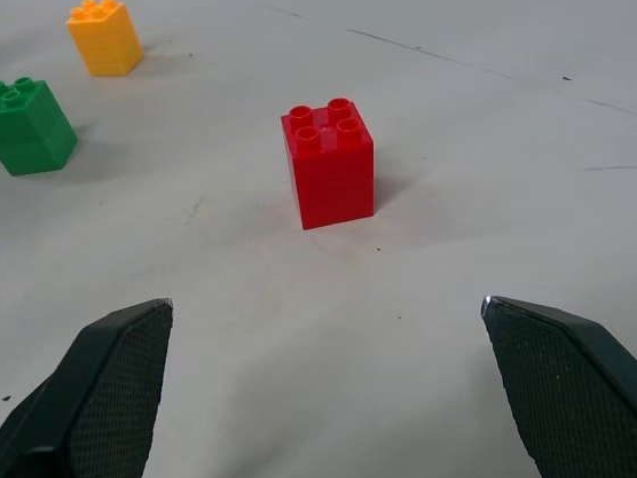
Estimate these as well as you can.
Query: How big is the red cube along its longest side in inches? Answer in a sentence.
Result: Based on the photo, the length of the red cube is estimated at 1.8 in.
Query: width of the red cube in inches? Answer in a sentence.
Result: The span of the red cube from edge to edge is 1.2 in.
